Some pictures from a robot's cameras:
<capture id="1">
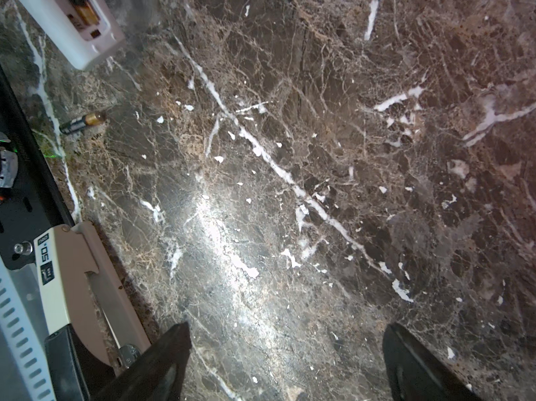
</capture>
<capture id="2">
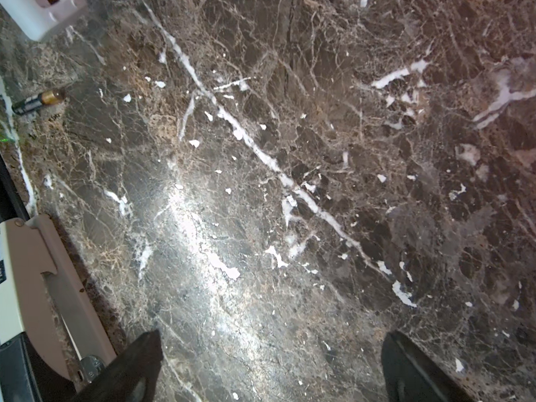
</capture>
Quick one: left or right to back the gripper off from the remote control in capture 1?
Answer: right
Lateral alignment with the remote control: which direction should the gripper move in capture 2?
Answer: left
